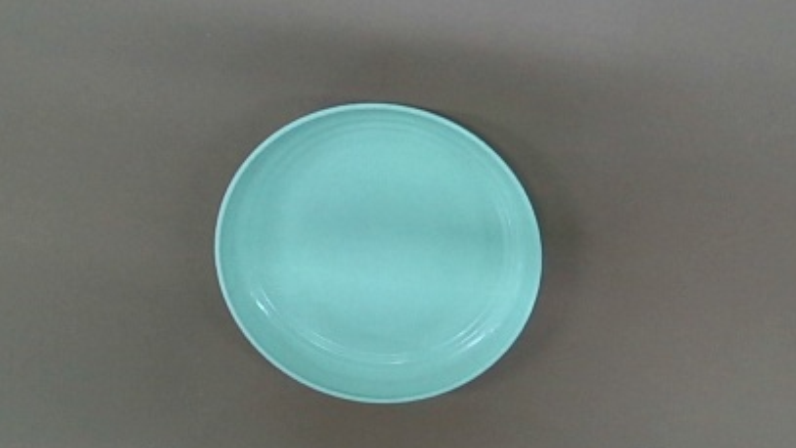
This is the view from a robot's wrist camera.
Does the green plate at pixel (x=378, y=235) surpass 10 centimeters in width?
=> Yep.
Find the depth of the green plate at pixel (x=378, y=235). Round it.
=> 0.47 meters.
